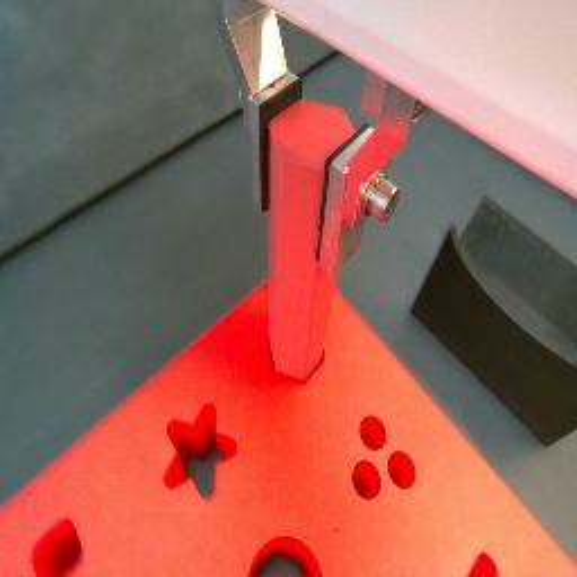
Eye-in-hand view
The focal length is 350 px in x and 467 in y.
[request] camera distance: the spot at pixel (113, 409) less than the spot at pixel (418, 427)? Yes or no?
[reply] no
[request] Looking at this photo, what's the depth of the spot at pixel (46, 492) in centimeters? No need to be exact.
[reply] approximately 17 cm
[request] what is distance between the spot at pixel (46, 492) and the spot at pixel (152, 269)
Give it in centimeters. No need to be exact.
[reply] approximately 15 cm
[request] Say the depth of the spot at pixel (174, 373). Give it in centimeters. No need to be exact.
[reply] approximately 20 cm
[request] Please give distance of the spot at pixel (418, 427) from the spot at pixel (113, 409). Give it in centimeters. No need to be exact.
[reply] approximately 19 cm
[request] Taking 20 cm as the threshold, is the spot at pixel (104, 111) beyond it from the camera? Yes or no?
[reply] yes
